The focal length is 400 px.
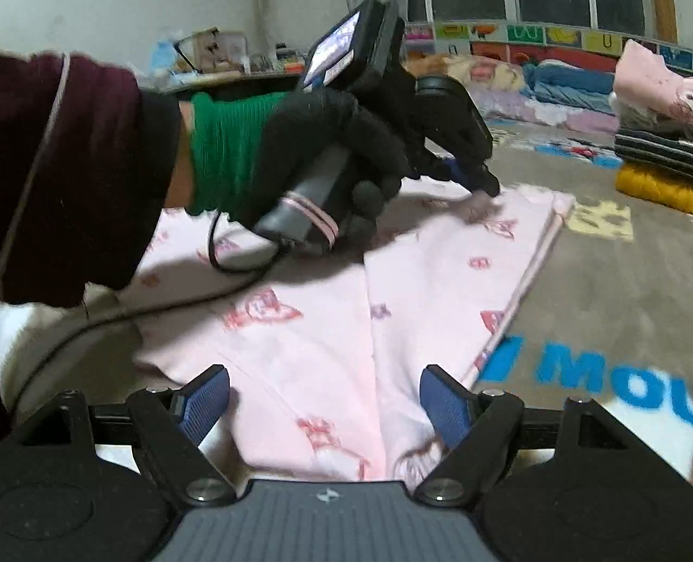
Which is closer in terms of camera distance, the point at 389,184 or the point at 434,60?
the point at 389,184

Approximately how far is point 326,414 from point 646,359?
15.0 centimetres

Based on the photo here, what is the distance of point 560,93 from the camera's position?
1.035m

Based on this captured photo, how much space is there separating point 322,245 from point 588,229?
23.3 centimetres

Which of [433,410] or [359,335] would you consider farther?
[359,335]

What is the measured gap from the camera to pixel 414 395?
0.469 ft

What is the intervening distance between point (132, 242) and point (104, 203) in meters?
0.027

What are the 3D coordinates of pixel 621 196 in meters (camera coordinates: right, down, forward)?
(0.319, -0.096, 0.378)

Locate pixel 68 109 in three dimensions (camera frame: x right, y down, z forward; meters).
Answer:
(-0.117, -0.074, 0.130)

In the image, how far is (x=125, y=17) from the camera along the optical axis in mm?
1397

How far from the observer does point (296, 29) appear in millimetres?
1976

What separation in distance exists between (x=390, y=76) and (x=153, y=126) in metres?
0.133

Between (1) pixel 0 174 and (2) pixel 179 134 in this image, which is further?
(2) pixel 179 134

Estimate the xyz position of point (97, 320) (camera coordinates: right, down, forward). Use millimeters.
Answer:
(-151, 24, 211)

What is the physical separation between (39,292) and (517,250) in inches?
10.74

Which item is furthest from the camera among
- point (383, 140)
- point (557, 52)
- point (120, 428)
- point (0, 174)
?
point (557, 52)

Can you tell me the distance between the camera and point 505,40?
140.5cm

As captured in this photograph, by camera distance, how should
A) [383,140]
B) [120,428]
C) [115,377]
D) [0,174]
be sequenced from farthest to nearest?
[383,140]
[115,377]
[0,174]
[120,428]

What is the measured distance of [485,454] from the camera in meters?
0.068

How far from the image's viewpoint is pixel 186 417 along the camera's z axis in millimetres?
92

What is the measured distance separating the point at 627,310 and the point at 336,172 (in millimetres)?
183

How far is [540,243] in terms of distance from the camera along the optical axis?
0.836 ft

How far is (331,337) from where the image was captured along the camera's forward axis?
0.183 meters
